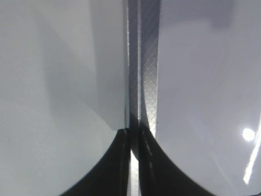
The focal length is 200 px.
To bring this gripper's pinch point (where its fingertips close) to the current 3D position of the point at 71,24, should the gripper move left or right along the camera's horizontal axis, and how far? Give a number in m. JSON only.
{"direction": "left", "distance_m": 0.032}

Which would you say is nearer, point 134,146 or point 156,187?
point 156,187

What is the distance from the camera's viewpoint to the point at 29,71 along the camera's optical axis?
4.26 inches

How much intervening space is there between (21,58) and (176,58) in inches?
3.25

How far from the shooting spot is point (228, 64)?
0.115 meters

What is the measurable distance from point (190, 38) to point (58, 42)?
68 millimetres

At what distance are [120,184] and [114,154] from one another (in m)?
0.019

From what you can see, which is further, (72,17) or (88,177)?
(72,17)

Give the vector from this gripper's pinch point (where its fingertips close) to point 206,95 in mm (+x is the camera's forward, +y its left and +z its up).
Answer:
(1, -43, 33)

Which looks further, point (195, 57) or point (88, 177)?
point (195, 57)

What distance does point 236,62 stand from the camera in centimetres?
11.5

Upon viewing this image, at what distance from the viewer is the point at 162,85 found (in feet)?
0.379

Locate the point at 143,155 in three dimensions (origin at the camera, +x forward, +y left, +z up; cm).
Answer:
(9.4, -0.6, -3.0)

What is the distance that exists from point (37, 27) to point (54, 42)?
0.011 metres

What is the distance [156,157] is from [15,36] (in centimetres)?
9.2

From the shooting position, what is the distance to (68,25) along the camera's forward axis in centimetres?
10.1

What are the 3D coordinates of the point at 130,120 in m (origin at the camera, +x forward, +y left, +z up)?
(0.116, 0.000, -0.016)

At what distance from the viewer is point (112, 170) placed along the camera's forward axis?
76 mm

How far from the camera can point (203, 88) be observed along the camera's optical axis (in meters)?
0.119

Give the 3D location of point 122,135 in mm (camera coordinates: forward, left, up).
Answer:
(105, 4, -23)

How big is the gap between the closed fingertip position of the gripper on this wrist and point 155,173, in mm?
46

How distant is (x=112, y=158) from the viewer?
84 mm

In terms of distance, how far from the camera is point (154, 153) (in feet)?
0.291

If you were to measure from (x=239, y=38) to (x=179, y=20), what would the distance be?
3.5cm
